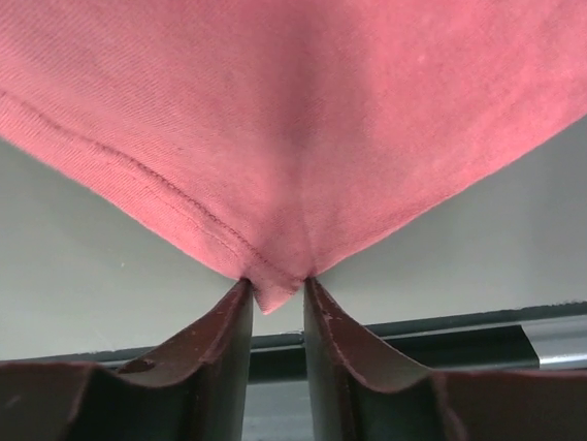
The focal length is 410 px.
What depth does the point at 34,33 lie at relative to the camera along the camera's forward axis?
0.090 metres

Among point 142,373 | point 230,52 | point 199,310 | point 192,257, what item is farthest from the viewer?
point 199,310

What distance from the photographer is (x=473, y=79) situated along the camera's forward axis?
0.311ft

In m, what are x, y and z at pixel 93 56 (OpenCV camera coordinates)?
(-0.046, -0.038, 0.093)

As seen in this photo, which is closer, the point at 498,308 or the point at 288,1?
the point at 288,1

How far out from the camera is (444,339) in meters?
0.189

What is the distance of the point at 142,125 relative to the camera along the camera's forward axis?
10.5 cm

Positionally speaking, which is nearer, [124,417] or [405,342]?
[124,417]

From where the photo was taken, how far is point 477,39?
0.089 m

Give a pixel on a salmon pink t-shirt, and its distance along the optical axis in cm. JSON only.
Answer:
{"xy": [297, 104], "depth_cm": 10.1}

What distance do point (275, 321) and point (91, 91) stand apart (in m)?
0.107

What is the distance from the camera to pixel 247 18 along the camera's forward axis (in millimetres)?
87

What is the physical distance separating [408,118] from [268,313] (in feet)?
0.305

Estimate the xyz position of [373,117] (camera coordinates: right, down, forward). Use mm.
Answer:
(20, -26, 102)

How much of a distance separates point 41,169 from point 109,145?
26mm

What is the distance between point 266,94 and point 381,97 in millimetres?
28

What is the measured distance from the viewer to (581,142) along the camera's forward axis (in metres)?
0.105

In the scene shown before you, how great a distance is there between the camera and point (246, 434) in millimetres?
240
